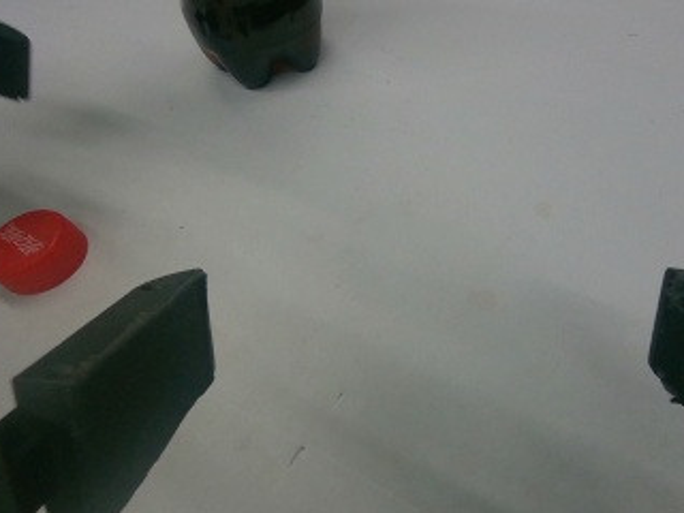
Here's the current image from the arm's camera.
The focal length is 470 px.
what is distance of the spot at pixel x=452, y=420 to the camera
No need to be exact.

About 12 cm from the camera.

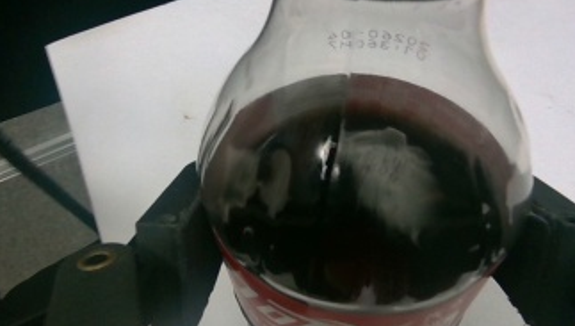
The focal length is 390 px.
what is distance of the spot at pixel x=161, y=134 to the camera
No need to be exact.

About 30 cm from the camera.

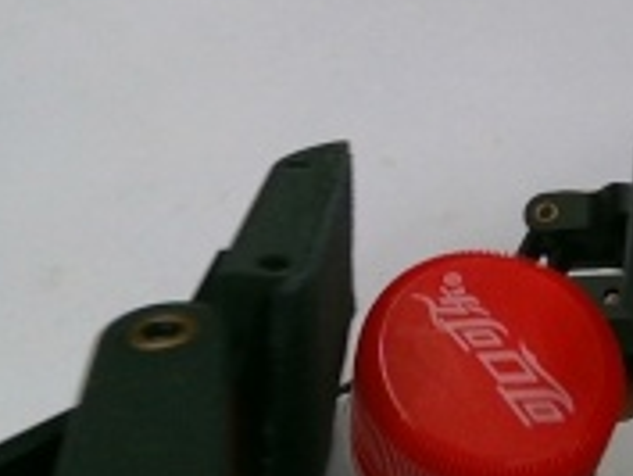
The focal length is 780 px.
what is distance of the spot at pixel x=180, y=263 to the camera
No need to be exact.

About 34 cm from the camera.

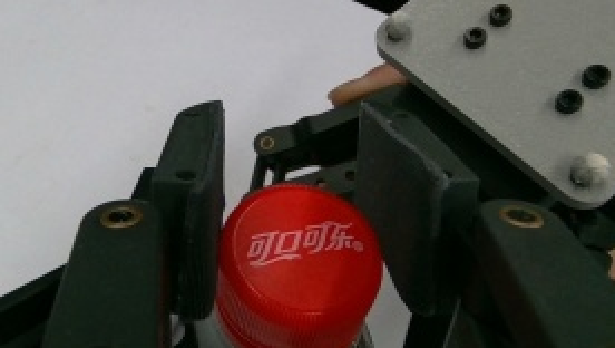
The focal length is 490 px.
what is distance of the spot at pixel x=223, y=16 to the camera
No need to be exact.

About 44 cm from the camera.

